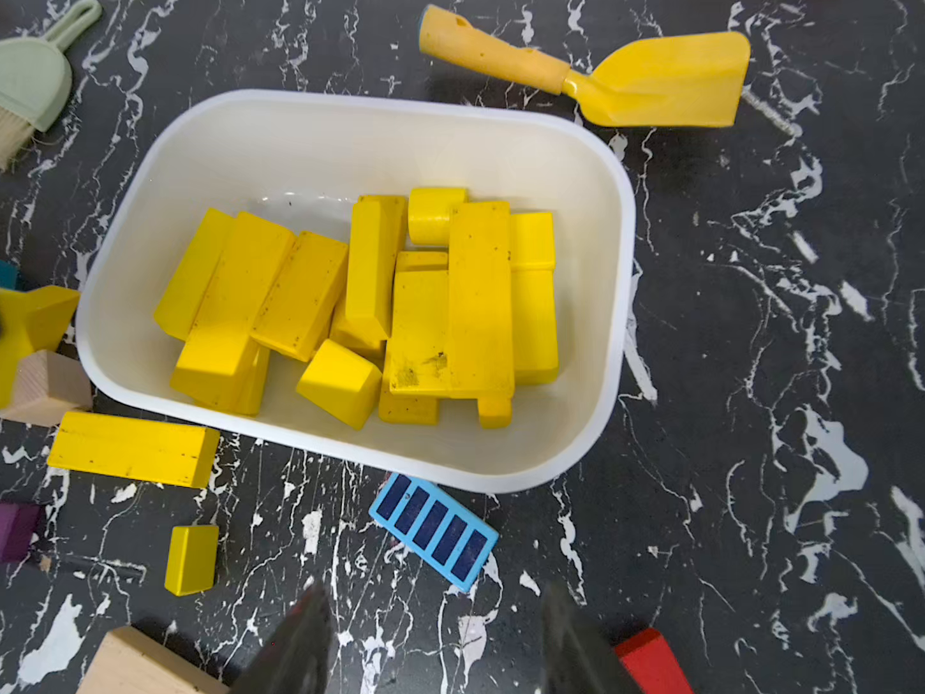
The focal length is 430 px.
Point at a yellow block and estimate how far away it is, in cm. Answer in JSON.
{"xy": [125, 447], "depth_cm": 23.2}
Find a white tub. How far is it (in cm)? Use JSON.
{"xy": [273, 155], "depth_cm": 25.4}
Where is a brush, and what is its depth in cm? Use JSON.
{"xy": [2, 96], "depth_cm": 33.6}
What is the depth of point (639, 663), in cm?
17.7
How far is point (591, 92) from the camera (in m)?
0.269
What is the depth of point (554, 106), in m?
0.284
